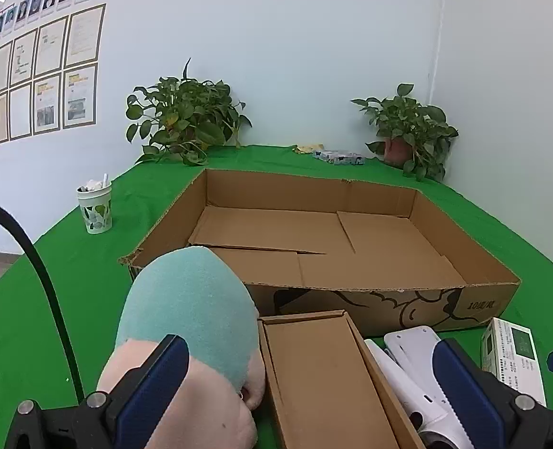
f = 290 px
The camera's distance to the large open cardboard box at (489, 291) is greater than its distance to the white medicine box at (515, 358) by 2.5 inches.
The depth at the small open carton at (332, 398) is 6.6 inches.
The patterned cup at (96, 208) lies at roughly 17.1 inches from the camera.
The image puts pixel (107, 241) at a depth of 16.9 inches.
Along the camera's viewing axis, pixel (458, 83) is 36.2 inches out.
